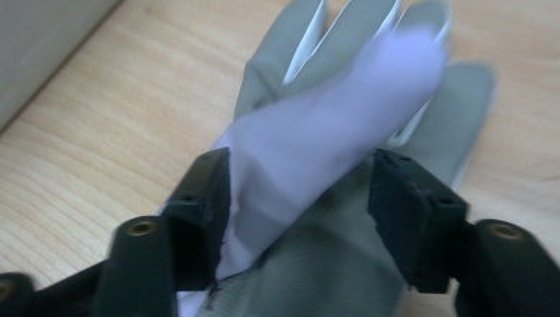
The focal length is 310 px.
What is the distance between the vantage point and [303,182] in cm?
11.4

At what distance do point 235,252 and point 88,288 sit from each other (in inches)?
1.92

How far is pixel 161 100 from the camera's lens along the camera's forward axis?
18.2 cm

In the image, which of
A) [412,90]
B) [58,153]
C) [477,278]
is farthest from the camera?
[58,153]

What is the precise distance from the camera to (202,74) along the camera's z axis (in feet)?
0.612

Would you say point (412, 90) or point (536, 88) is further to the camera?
point (536, 88)

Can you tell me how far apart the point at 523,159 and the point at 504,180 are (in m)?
0.015

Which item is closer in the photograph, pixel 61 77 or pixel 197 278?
pixel 197 278

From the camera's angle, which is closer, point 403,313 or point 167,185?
point 403,313

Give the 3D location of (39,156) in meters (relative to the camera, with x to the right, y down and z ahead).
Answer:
(-0.139, -0.001, 0.175)

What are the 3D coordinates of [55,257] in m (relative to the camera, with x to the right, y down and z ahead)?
(-0.113, 0.049, 0.152)

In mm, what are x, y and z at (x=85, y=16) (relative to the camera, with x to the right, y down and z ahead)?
(-126, -92, 198)

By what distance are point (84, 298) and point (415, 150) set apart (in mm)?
120

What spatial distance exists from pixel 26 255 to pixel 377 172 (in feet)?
0.573

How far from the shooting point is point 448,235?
0.071 meters

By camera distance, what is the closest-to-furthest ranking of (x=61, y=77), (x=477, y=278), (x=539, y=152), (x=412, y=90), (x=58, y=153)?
(x=477, y=278) → (x=412, y=90) → (x=539, y=152) → (x=58, y=153) → (x=61, y=77)

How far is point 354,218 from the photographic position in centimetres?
11.4

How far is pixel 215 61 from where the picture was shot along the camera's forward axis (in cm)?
19.0

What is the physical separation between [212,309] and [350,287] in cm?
5.1

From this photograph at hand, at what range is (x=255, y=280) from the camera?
0.389ft

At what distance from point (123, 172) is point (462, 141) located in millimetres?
167

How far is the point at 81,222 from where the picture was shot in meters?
0.158

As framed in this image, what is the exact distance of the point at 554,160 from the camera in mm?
147
